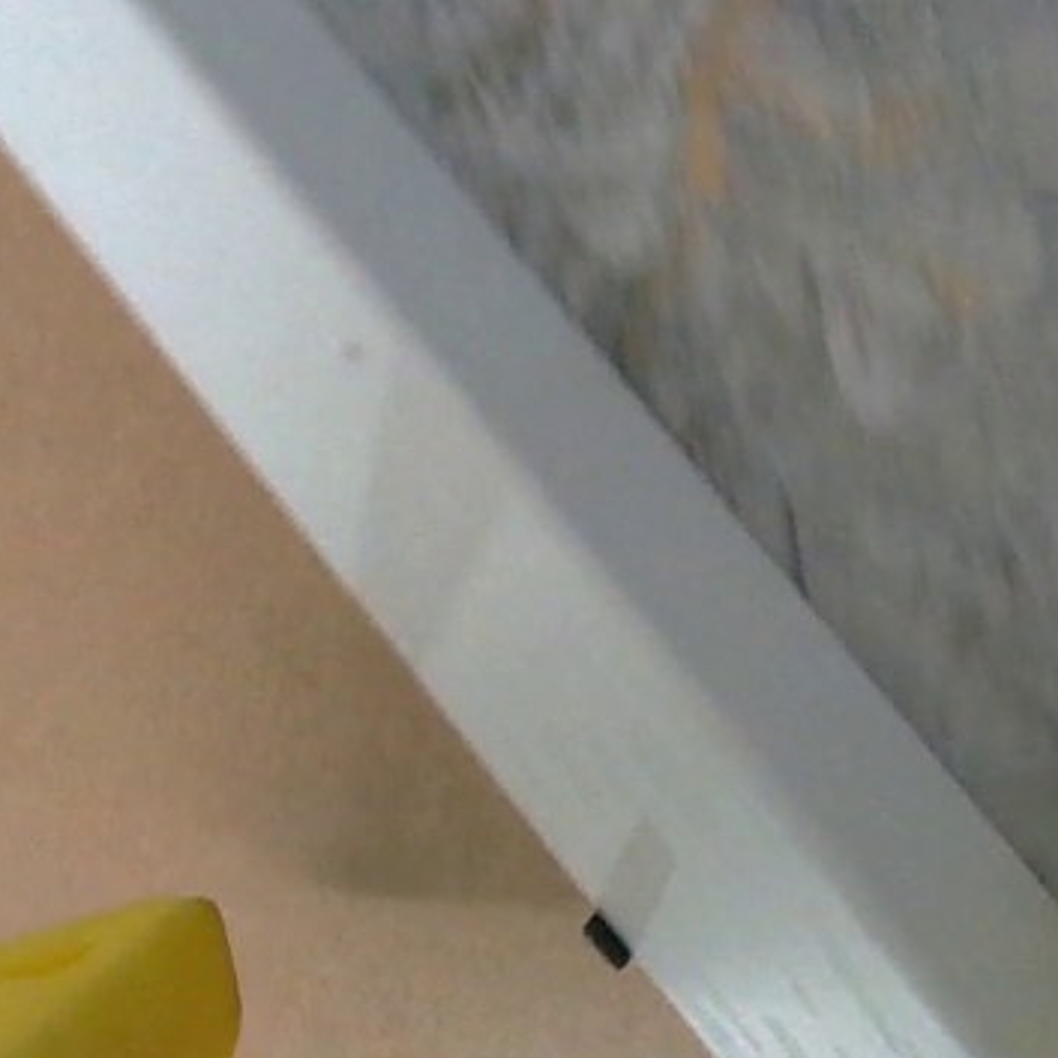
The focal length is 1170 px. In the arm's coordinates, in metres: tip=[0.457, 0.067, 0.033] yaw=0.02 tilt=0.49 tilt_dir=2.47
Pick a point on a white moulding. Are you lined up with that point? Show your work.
White moulding: at (930, 1038)
Where the gripper would land: (718, 944)
Offset right in the picture: about 0.017 m
Offset up in the picture: about -0.001 m
Picture right, in the arm's axes = (cos(yaw), sin(yaw)) = (cos(0.02), sin(0.02)) = (1.000, 0.020)
Picture up, in the arm's axes = (-sin(yaw), cos(yaw)) = (-0.020, 1.000)
Move = offset right * picture right + offset up * picture up = 0.017 * (1.000, 0.020) + (-0.001) * (-0.020, 1.000) = (0.017, -0.001) m
New position = tip + move = (0.457, 0.067) + (0.017, -0.001) = (0.474, 0.066) m
Length of the move = sqrt(0.017^2 + (-0.001)^2) = 0.017 m
Lined up (within 0.02 m)? 0.017 < 0.02, so yes
